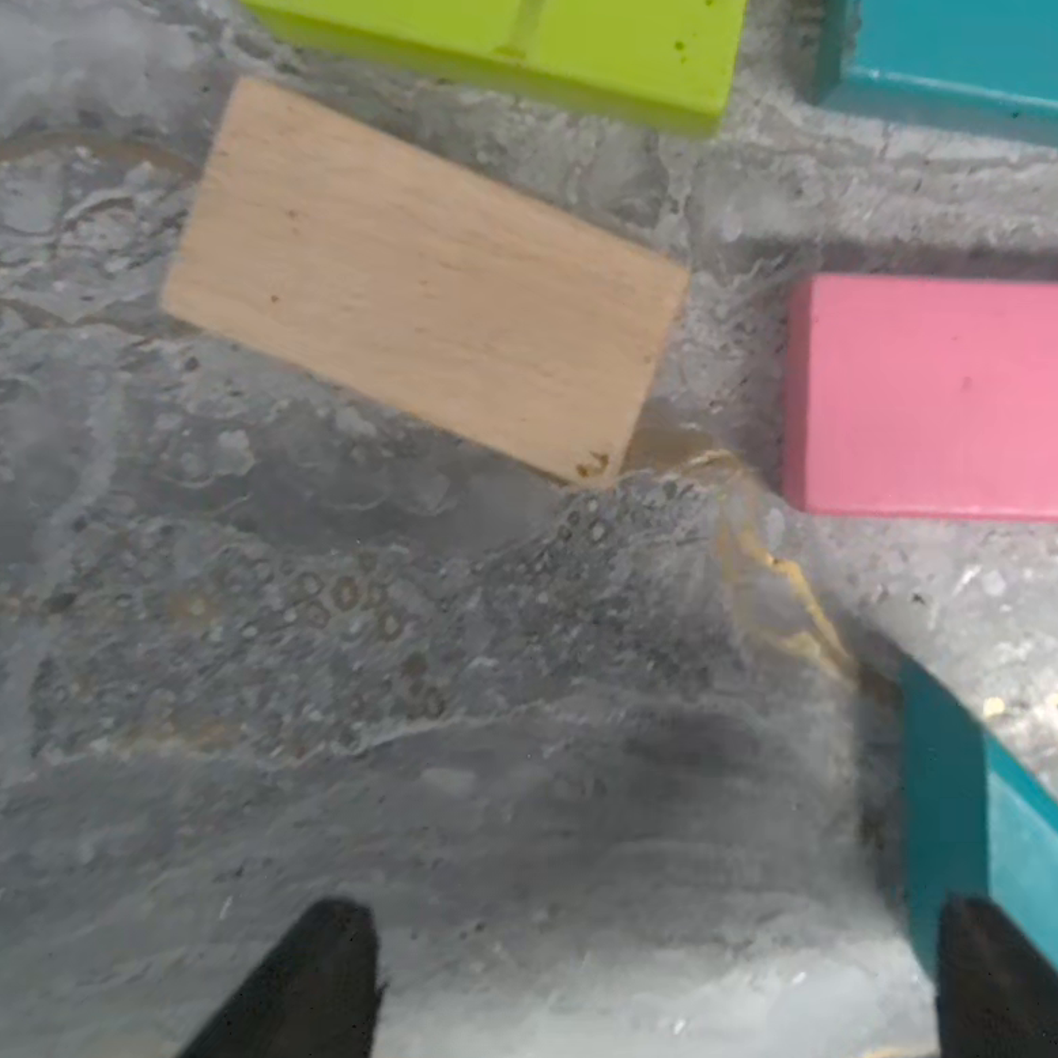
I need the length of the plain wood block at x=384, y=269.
roughly 5.9 cm

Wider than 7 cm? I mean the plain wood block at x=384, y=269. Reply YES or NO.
NO

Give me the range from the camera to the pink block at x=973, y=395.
roughly 11.5 cm

